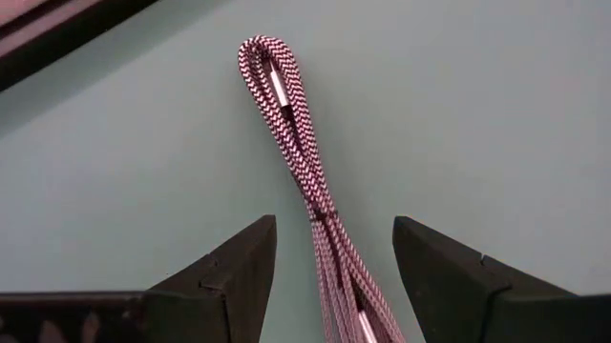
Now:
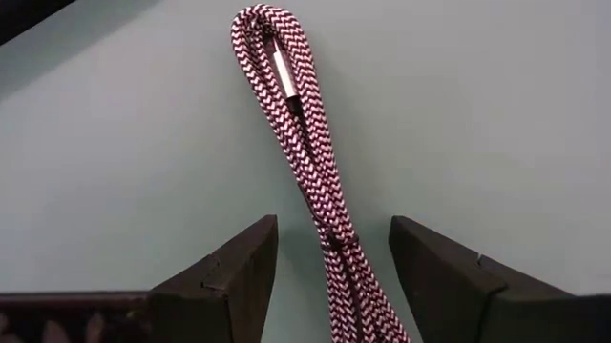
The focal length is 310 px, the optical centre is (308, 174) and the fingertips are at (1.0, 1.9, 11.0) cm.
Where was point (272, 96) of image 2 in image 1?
[270, 106]
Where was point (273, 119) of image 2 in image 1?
[271, 123]
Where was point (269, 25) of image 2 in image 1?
[266, 51]
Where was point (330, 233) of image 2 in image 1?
[316, 208]
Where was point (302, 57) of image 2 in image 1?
[292, 76]
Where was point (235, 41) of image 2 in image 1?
[241, 64]
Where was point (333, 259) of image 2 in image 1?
[319, 228]
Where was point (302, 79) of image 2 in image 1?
[292, 92]
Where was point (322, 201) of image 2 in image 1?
[309, 184]
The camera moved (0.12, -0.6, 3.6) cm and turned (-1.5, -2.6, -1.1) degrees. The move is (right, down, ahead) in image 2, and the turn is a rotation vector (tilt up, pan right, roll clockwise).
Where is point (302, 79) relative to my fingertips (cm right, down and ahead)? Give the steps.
Match in image 1: (292, 92)
Lens distortion: small, but the shift is too small to rely on once the turn is undone
Depth ≈ 11.1 cm
Right of the camera = (x - centre x) · depth / focal length = (302 - 308) · 11.1 / 310 = -0.2 cm
Down from the camera = (y - centre y) · depth / focal length = (79 - 174) · 11.1 / 310 = -3.4 cm
From the fingertips = (right, down, depth) - fingertips = (-0.2, -3.4, 11.1) - (1.0, 1.9, 11.0) = (-1.2, -5.3, 0.1) cm
Is that point where the fingertips would close? no
